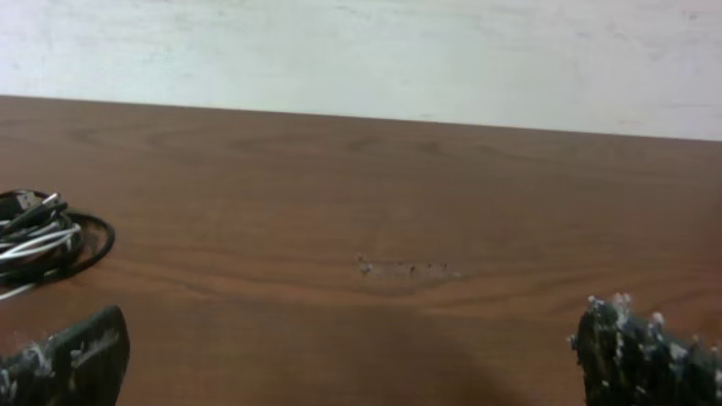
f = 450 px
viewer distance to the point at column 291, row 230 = 396 millimeters
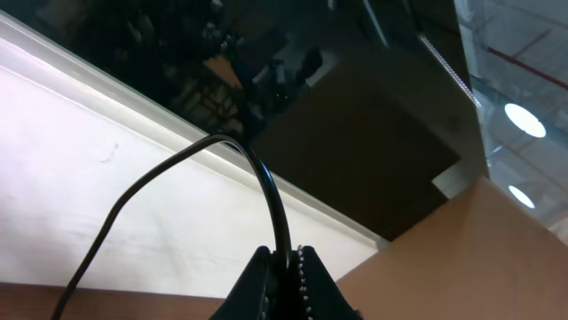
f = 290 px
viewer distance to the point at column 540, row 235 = 752 millimeters
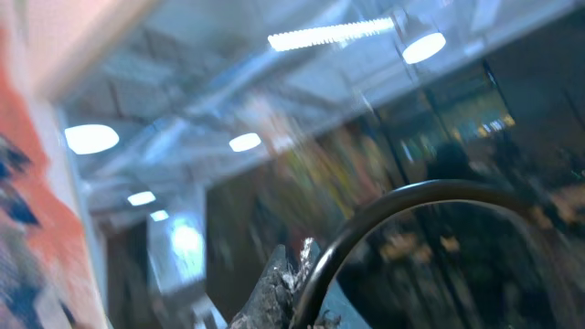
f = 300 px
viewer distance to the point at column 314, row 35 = 614 millimeters
